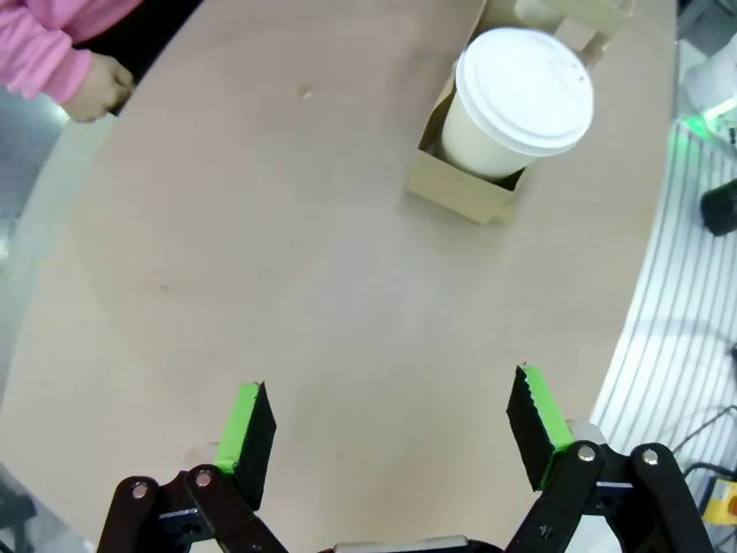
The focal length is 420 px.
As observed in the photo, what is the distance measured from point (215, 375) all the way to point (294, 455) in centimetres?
10.5

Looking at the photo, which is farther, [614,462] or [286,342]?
[286,342]

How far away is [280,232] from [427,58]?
0.819ft

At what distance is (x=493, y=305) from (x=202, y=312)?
0.901 feet

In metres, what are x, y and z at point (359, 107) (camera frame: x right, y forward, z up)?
(-0.009, 0.404, 0.179)

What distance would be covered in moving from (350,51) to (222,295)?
0.295 m

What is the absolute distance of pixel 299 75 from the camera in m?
0.411

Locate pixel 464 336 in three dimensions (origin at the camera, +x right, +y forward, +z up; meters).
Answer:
(0.088, 0.372, -0.049)

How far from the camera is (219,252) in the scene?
385 mm

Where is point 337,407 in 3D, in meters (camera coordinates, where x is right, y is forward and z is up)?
(-0.027, 0.364, -0.112)

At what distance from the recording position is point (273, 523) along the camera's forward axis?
0.349m

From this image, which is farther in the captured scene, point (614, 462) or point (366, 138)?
point (366, 138)

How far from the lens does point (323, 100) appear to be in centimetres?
40.6

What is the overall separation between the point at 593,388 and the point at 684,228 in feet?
1.249

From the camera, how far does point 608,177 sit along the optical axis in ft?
1.290

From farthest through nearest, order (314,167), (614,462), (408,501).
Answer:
(314,167)
(408,501)
(614,462)

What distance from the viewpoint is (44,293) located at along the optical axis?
38.1cm

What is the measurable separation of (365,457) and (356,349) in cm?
10.0

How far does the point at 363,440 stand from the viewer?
1.181 ft

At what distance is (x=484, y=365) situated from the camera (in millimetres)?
368

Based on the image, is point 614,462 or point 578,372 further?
point 578,372

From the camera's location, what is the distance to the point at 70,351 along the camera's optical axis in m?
0.373

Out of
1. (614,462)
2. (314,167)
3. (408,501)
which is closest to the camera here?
(614,462)
